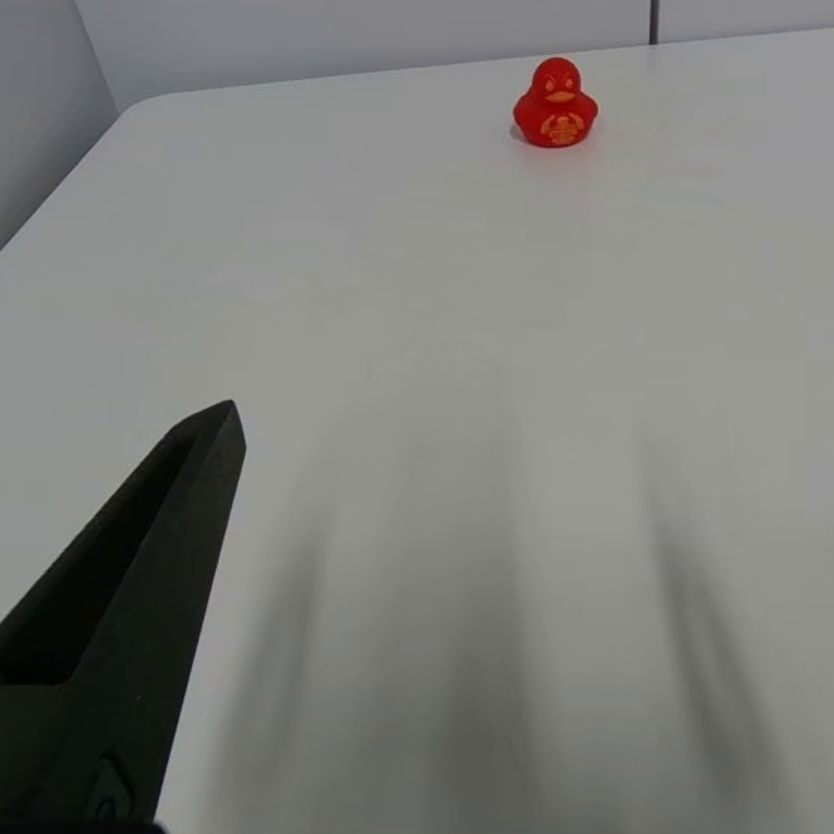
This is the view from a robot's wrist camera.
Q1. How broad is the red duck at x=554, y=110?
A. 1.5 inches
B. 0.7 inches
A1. A. 1.5 inches

